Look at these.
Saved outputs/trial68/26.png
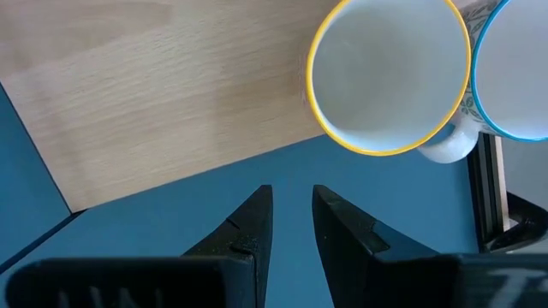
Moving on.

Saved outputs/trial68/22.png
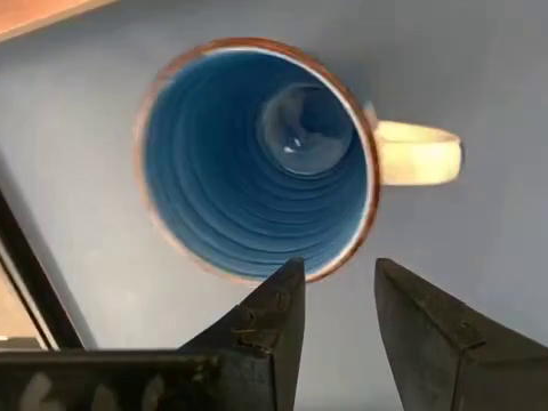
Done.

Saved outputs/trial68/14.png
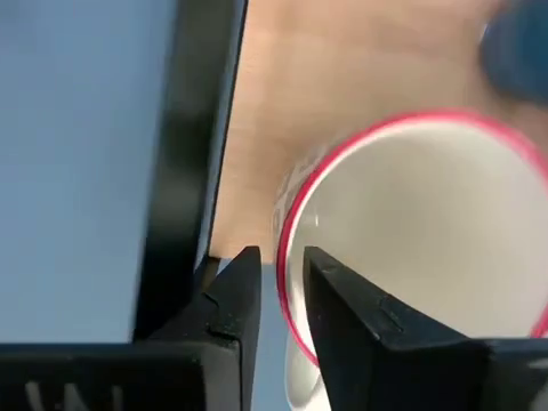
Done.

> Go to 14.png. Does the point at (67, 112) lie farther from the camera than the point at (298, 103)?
Yep.
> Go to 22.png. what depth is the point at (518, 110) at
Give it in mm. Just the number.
181
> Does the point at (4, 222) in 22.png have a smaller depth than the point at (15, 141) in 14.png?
Nope.
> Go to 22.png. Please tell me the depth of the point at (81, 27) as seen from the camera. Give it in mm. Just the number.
241
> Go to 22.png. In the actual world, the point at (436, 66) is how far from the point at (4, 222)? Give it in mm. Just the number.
341
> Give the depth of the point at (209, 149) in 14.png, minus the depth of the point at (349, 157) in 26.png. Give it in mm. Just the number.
-94
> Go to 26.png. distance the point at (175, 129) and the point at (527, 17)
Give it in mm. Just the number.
245
